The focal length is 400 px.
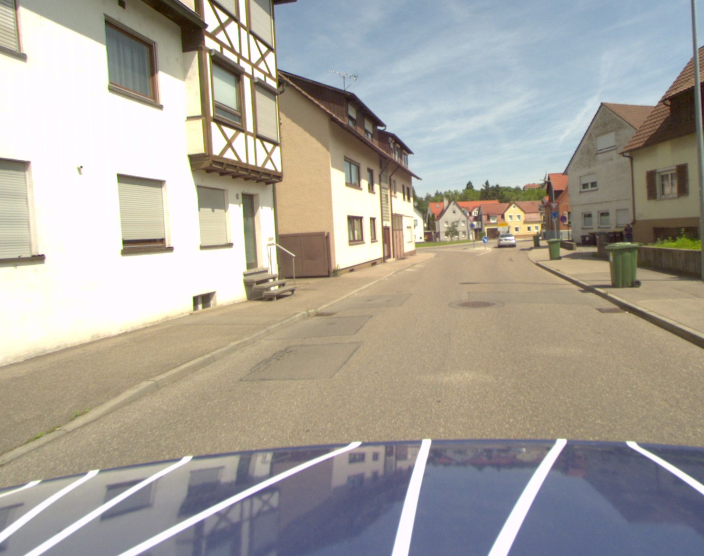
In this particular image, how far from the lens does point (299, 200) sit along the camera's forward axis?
17.4 meters

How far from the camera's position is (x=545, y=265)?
1661cm

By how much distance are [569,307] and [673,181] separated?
40.9 ft

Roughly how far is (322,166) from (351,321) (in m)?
10.0

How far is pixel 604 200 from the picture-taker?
27113 millimetres

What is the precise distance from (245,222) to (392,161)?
13.6 m

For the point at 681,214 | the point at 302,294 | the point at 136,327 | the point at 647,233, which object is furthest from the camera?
the point at 647,233

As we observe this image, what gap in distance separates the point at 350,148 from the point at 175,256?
11.8 meters

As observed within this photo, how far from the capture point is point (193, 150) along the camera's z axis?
9.26 m

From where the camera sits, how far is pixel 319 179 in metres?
17.0

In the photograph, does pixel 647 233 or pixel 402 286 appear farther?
pixel 647 233

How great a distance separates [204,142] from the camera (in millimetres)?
9164

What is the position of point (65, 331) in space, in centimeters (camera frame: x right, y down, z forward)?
(-426, 76, 721)

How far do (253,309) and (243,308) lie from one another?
0.29m

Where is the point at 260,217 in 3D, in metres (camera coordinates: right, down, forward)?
(-2.50, -1.80, 12.13)

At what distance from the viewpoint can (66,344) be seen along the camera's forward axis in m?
7.21

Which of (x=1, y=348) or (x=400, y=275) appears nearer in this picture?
(x=1, y=348)

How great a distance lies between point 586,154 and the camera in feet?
93.0

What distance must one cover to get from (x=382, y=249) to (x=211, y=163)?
15.3m

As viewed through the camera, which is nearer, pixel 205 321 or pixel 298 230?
pixel 205 321

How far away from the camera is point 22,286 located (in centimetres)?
664

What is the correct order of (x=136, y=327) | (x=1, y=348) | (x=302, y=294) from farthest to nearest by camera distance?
(x=302, y=294), (x=136, y=327), (x=1, y=348)

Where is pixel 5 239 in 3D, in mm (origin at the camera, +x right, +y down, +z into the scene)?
(-4661, -584, 6520)
